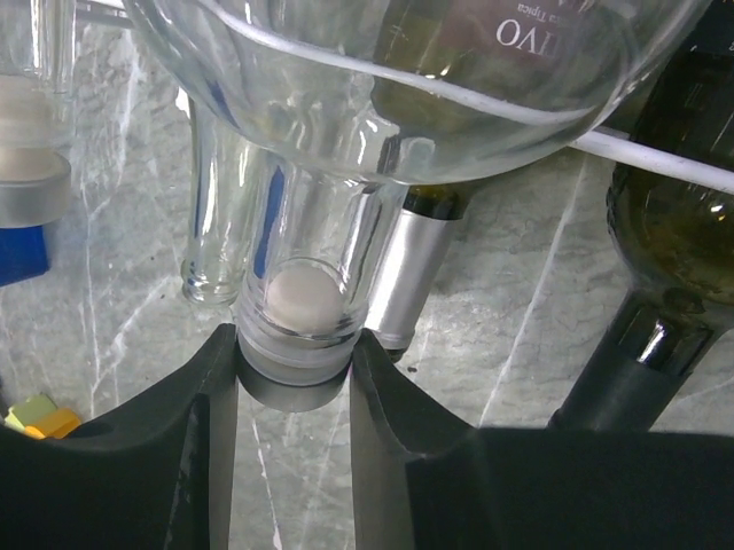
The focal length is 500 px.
With the gripper as reference, the wine bottle near (x=705, y=243) sits to the right.
Measured along the approach axis, the fingertips are short of the wine bottle near (x=705, y=243) by 1.5 centimeters.
